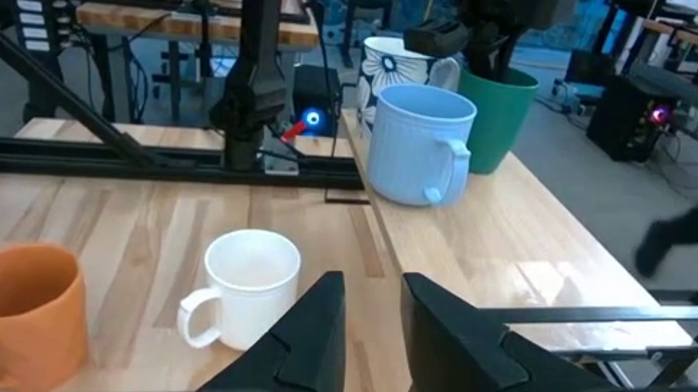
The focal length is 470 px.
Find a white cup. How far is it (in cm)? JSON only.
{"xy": [250, 257], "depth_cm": 46.4}
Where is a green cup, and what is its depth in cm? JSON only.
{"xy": [504, 100], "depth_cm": 48.2}
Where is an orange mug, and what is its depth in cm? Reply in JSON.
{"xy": [16, 293], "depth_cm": 38.6}
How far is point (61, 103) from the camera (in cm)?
60.2
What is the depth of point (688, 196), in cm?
290.8
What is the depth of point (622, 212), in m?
2.607
